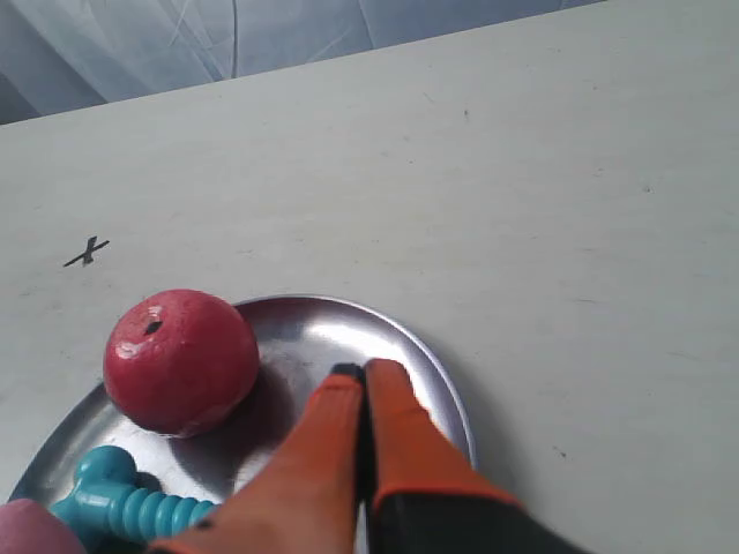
Q: Camera distance of the spot at (x=102, y=388)? No need to be exact.
A: 37 cm
Q: Camera distance of the spot at (x=308, y=342)? No need to be exact.
A: 37 cm
Q: Camera distance of the spot at (x=312, y=150)? No need to be exact.
A: 55 cm
Q: Camera distance of the spot at (x=689, y=30)? No need to be exact.
A: 50 cm
